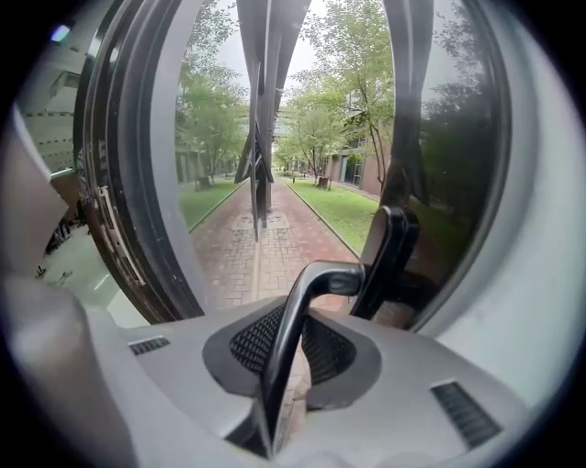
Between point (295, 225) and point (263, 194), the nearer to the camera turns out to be point (263, 194).
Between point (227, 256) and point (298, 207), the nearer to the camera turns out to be point (227, 256).
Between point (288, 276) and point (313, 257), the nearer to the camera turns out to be point (288, 276).
